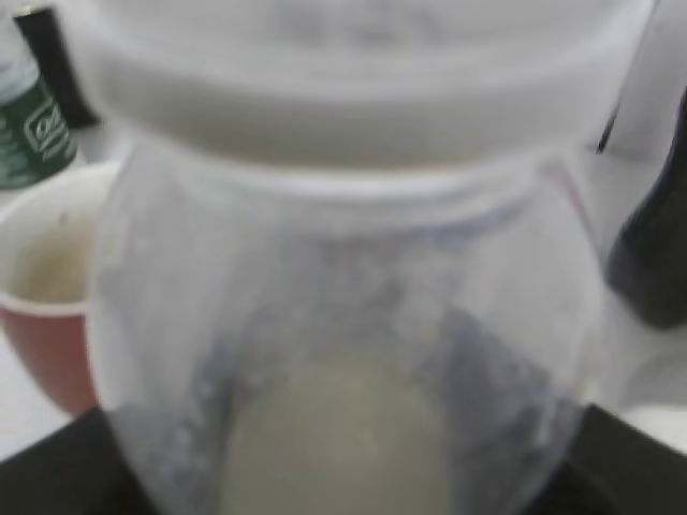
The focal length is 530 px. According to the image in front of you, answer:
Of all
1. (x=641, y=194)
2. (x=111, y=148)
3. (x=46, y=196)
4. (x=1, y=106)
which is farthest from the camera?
(x=111, y=148)

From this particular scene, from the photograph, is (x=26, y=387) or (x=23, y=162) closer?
(x=26, y=387)

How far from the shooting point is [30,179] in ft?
0.961

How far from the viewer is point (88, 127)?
0.389m

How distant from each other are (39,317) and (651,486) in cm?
16.5

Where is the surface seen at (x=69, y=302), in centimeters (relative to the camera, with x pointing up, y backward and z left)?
(-2.7, -22.3, 11.6)

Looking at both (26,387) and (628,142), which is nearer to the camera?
(26,387)

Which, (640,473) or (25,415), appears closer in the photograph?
(640,473)

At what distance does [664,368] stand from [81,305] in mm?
232

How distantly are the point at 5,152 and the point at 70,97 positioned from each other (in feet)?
0.366

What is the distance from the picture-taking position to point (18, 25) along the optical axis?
34.2 cm

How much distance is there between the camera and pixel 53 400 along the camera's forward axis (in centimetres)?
20.2

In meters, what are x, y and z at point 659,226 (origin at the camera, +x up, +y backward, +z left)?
(0.005, -0.224, -0.132)

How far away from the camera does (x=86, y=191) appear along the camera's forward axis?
0.712 feet

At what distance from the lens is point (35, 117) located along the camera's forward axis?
0.283 meters

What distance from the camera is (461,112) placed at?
35.2 cm

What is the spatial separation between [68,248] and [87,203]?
21mm

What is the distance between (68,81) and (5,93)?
0.117m

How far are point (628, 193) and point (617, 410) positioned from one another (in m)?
0.152

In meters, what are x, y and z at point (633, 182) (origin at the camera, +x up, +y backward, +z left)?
(0.034, -0.326, -0.177)

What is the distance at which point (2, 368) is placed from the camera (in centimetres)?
23.6

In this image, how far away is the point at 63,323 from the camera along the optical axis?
0.538ft

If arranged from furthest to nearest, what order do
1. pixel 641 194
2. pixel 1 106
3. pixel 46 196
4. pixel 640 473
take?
pixel 641 194 → pixel 1 106 → pixel 46 196 → pixel 640 473
